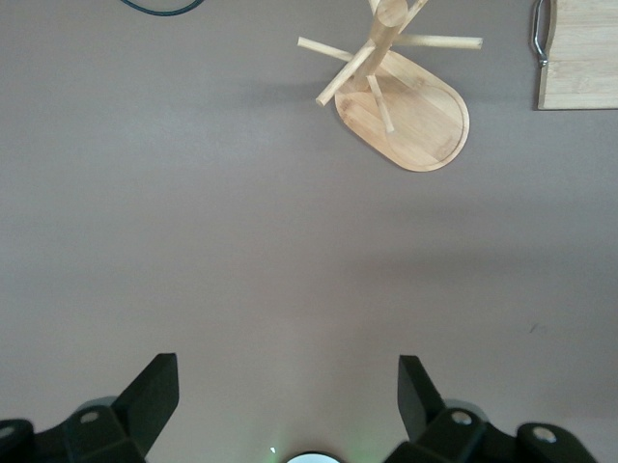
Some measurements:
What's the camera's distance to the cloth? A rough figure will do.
I'd need a view that shows the cloth, and this one doesn't.
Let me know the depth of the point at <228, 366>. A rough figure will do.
Around 67 cm.
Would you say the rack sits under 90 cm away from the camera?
Yes.
